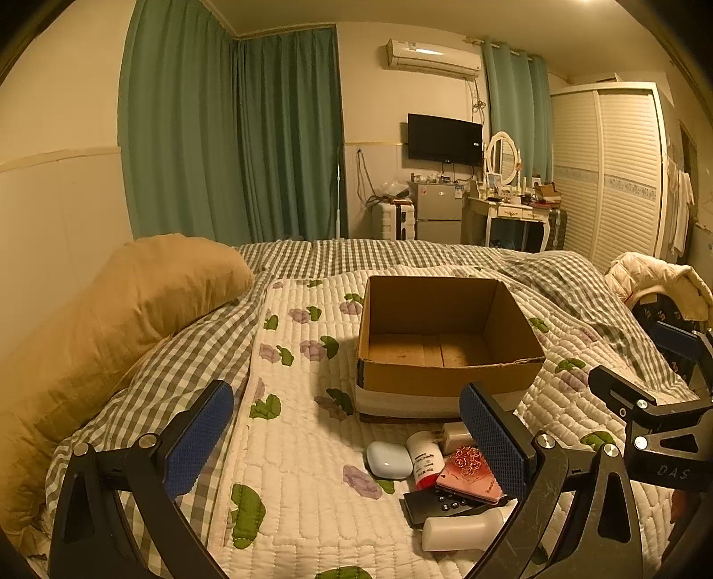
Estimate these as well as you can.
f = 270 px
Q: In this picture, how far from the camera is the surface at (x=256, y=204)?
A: Maybe 229.6cm.
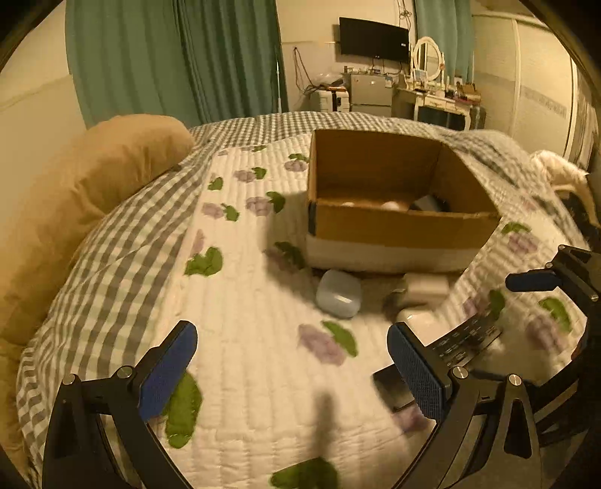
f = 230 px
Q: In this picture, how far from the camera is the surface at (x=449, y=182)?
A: Maybe 28.0cm.
